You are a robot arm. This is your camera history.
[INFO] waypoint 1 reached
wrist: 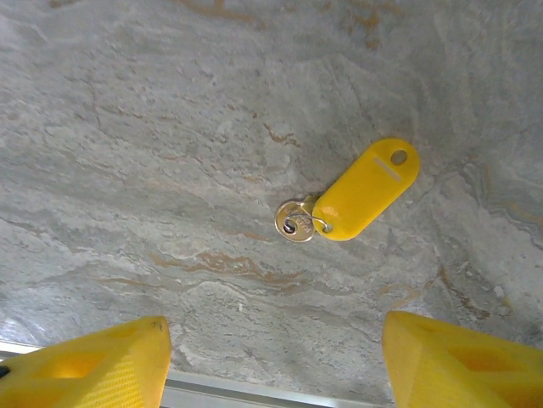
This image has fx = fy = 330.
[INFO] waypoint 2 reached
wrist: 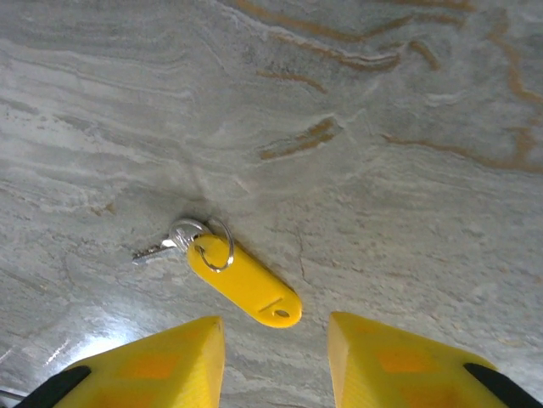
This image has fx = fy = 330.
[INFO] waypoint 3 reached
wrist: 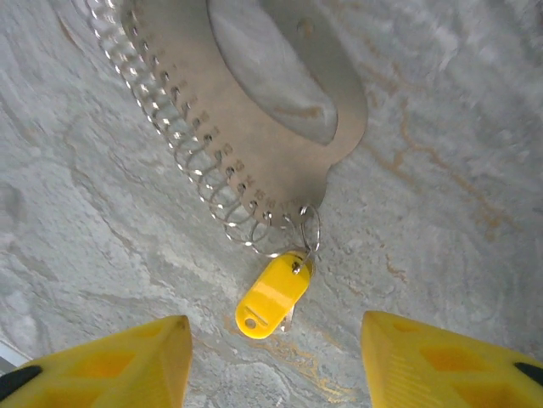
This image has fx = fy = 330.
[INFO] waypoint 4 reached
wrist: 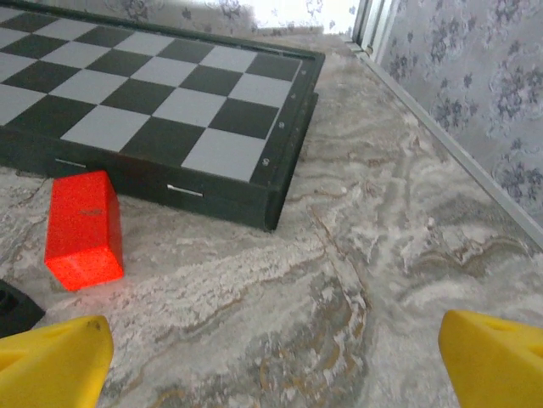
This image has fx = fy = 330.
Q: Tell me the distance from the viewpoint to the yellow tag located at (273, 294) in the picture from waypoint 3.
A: 16.4 centimetres.
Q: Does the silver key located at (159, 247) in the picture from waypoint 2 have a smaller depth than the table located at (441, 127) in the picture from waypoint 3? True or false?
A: True.
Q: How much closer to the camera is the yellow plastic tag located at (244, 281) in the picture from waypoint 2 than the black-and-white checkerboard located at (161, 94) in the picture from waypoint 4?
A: 12.1 centimetres.
